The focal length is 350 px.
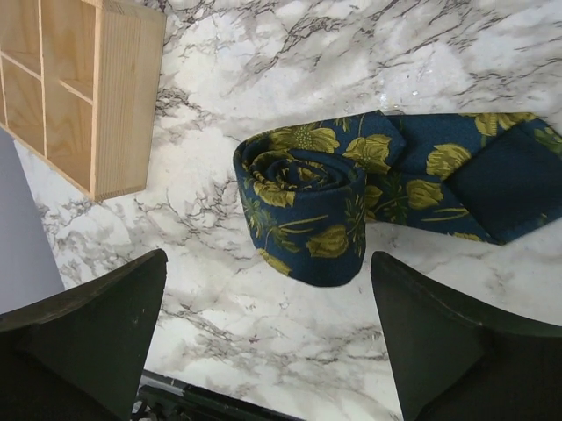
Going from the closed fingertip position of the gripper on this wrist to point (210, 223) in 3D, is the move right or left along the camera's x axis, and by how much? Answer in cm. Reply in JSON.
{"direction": "left", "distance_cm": 5.8}

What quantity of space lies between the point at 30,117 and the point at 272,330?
1.109 ft

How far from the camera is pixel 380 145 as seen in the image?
188 mm

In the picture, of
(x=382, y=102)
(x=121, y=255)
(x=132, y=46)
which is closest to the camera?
(x=382, y=102)

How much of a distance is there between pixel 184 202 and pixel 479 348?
28.2 centimetres

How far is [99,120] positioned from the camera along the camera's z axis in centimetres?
26.5

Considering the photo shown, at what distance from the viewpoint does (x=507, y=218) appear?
0.176 meters

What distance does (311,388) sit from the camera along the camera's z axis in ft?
0.959

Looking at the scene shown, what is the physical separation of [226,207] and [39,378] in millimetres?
219

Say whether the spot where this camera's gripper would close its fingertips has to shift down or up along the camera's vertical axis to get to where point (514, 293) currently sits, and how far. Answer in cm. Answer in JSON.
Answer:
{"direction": "down", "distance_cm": 2.5}

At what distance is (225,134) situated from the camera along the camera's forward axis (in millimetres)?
268

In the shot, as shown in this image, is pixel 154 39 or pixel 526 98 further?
pixel 154 39

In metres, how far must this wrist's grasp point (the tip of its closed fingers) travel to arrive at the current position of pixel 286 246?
0.025

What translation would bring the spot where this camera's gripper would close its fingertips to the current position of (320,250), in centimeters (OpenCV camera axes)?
(2.4, -0.2, 1.6)

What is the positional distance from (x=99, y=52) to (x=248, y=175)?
16.1 centimetres

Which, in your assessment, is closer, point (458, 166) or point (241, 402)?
point (458, 166)

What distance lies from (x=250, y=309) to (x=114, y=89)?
0.211 metres

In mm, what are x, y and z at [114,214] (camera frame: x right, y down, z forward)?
(-191, 0, 386)

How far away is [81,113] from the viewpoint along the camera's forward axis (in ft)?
1.082

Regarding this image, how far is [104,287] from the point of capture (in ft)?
0.328

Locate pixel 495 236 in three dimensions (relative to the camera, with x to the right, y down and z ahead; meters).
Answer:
(0.112, 0.011, 0.180)

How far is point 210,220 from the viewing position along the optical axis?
303 millimetres

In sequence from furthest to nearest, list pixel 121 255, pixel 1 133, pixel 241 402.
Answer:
pixel 1 133 → pixel 121 255 → pixel 241 402

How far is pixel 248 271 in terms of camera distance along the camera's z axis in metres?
0.295

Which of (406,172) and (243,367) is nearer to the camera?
(406,172)

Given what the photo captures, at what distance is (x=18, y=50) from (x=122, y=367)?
1.190 feet

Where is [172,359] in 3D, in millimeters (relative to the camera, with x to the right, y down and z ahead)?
(-131, 170, 402)
